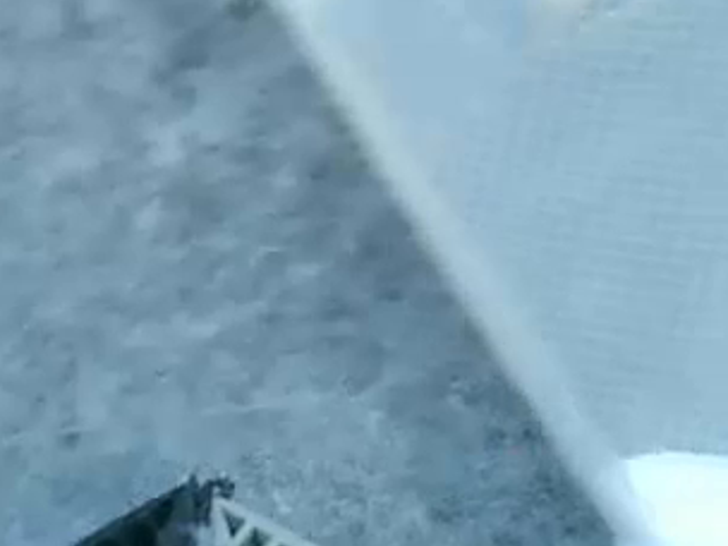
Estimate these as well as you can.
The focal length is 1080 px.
How far are pixel (331,161) and pixel (176,302) from each other, in inches? Roughly is fine. Answer in a sentence.
=> Measured point to point, pixel (331,161) and pixel (176,302) are 1 in apart.
Is pixel (255,288) nearer than 10 in to the camera or not? Answer yes or no.
=> yes
Which has the lower depth value, pixel (159,544) or pixel (32,37)? Answer in a sentence.
=> Weighing pixel (159,544) against pixel (32,37) for camera distance, the nearer is pixel (159,544).
